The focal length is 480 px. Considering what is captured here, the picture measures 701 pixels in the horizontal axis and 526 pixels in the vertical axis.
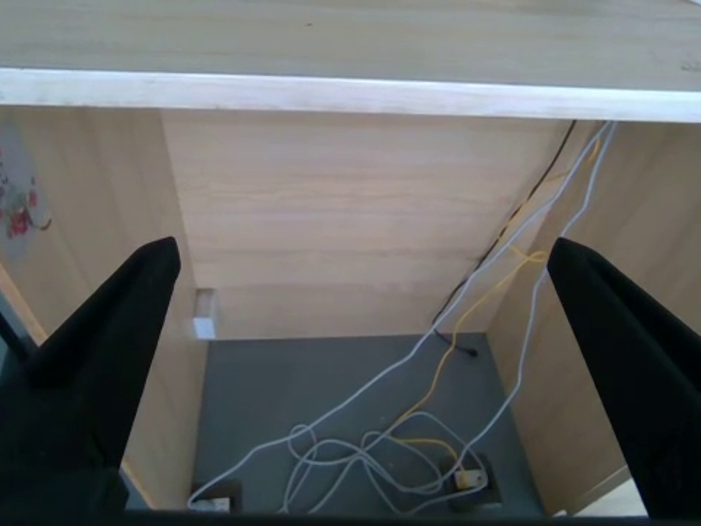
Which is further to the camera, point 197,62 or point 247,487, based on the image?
point 247,487

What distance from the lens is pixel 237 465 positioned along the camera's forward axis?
3.488 feet

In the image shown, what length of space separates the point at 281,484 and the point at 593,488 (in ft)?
2.061

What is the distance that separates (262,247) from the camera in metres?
1.031

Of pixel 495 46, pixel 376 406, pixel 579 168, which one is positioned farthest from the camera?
pixel 376 406

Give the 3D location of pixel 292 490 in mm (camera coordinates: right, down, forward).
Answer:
(-128, 501, 1053)

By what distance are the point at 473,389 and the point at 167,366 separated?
0.762 metres

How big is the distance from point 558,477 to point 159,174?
39.02 inches

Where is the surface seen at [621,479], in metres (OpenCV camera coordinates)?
(0.473, 0.380, 0.861)

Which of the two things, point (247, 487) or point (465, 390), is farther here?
point (465, 390)

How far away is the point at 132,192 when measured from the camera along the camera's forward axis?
618 mm

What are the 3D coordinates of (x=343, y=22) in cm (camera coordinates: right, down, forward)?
(-0.4, -13.3, 27.1)

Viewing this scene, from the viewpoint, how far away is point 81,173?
0.446 metres

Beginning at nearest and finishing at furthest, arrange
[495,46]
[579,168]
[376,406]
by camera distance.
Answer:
[495,46], [579,168], [376,406]

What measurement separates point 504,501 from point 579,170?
0.727m

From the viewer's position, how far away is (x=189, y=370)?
100.5cm

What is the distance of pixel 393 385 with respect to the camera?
122.6cm

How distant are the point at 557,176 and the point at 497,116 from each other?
800mm

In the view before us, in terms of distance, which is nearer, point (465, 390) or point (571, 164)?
point (571, 164)

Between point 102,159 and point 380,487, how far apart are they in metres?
0.891

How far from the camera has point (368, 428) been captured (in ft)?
3.768

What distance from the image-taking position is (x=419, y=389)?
48.16 inches

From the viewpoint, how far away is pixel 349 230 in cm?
102.1
